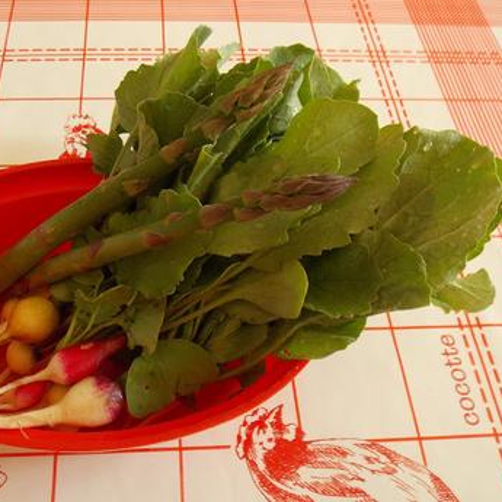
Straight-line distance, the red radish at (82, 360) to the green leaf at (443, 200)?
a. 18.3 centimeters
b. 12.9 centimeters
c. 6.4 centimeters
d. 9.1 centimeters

a

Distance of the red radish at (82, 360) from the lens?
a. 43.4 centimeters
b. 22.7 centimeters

a

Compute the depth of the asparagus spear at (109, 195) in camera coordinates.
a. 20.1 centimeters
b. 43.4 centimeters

b

